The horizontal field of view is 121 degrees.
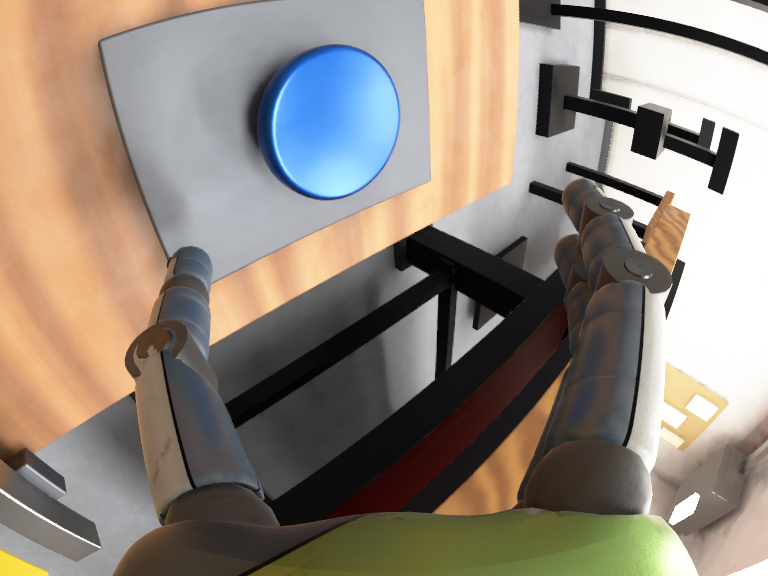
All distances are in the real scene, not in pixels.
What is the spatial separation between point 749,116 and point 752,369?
2390mm

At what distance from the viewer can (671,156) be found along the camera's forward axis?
2.155 m

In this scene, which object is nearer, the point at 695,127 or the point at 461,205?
the point at 461,205

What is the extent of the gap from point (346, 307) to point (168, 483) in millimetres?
1297

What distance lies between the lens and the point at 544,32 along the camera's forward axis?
4.579 ft

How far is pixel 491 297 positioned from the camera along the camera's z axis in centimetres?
112.3

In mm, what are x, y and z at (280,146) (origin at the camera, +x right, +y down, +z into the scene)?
(-42, -57, 135)

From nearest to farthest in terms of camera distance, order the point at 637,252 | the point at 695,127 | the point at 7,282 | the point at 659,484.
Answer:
the point at 637,252
the point at 7,282
the point at 695,127
the point at 659,484

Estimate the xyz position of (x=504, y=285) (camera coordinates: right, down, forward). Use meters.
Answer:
(0.367, -0.008, 1.062)

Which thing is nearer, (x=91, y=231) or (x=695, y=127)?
(x=91, y=231)

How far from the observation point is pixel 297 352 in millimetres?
1270

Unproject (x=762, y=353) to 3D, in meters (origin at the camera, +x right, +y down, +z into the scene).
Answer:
(3.470, 0.600, 1.972)

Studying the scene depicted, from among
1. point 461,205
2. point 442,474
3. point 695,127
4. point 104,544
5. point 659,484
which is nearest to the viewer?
point 461,205

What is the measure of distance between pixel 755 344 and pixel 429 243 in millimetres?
3378

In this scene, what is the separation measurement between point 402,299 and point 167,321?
1045 mm

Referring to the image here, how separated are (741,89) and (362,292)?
255.2cm

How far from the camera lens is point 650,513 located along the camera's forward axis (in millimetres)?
3075

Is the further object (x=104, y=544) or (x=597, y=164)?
(x=597, y=164)

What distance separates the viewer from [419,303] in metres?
1.139

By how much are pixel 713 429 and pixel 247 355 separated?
4567mm

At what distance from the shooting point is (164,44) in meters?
0.104

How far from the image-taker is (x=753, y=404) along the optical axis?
213.4cm

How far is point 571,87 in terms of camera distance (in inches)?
64.69
